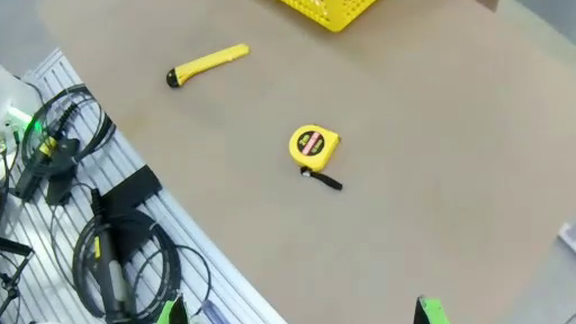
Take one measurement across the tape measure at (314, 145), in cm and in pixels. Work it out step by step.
Physical span ≈ 7.6 cm
Endpoints: (313, 124), (316, 178)
Apparent span = √((316 - 313)² + (178 - 124)²) = 54 px
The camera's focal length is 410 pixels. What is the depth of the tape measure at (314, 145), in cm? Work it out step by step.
Distance = focal length · physical span / apparent span = 410 · 7.6 / 54 = 57.7 cm
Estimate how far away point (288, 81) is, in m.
0.617
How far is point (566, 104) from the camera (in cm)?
54.1
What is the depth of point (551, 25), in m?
1.624
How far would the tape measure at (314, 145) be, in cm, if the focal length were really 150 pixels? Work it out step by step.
Distance = focal length · physical span / apparent span = 150 · 7.6 / 54 = 21.1 cm
